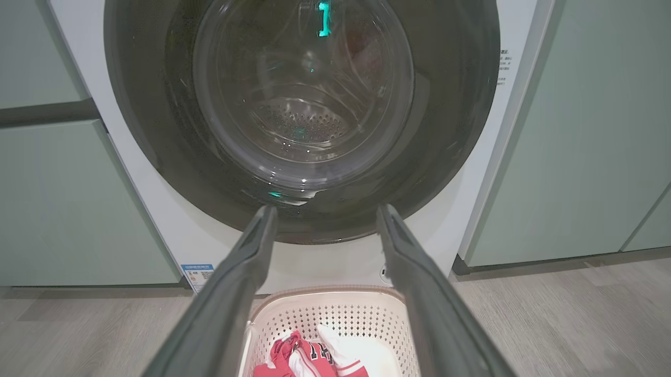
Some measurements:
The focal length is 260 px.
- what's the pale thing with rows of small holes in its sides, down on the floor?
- a plastic laundry basket
- Compute the depth of pixel (402, 126) in camera coordinates. (Unit: mm)
- about 379 mm
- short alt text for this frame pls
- Gripper over a laundry basket by a front-loading machine
- Which is closer to where the photo was taken from, pixel (42, 152) or pixel (57, 73)?
- pixel (57, 73)
- Checking: how far is the door at pixel (147, 131) from my camera right now? (Unit: mm)
- about 351 mm
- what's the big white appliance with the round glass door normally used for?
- washing or drying clothes
